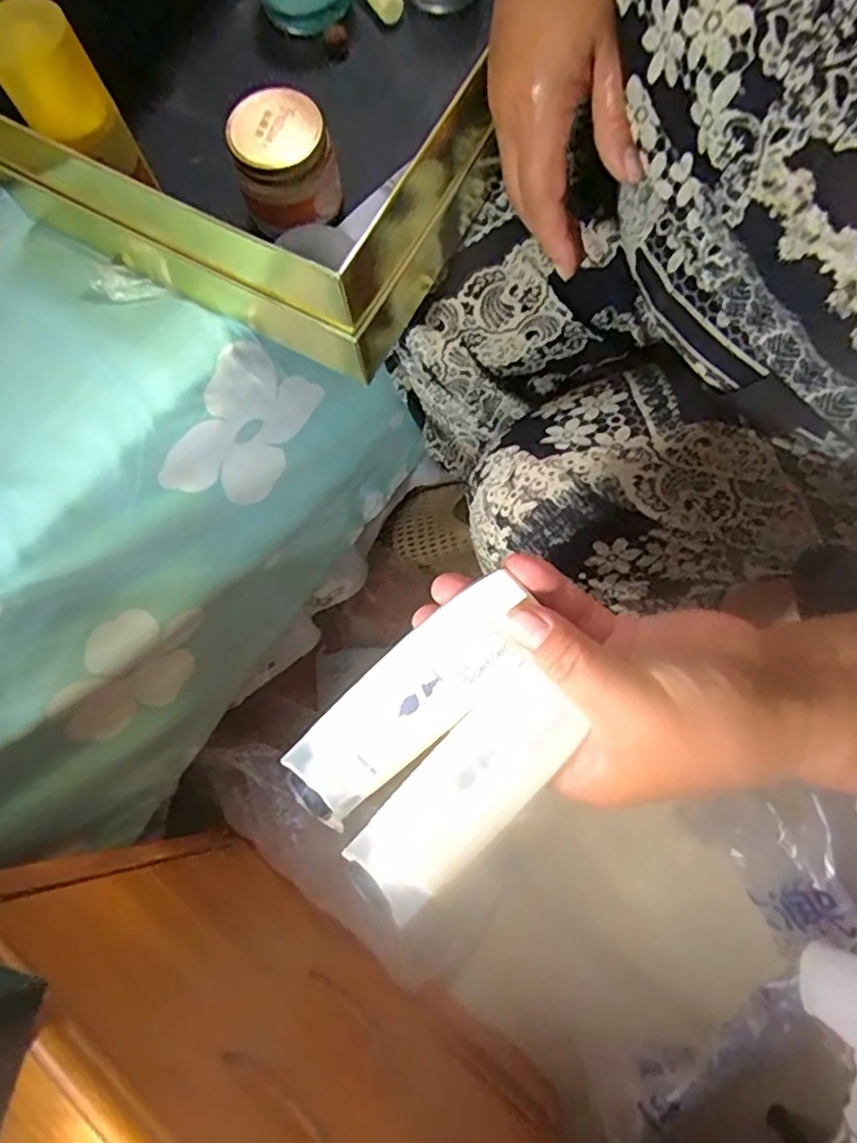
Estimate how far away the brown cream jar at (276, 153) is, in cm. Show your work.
Edges: (263, 88), (303, 226)
Physical size: about 8.4 cm
Size in pixels = sqrt((303 - 263)^2 + (226 - 88)^2) = 144 px
Focal length: about 650 px
Depth = focal length * physical size / size in pixels = 650 * 8.4 / 144 = 37.9 cm
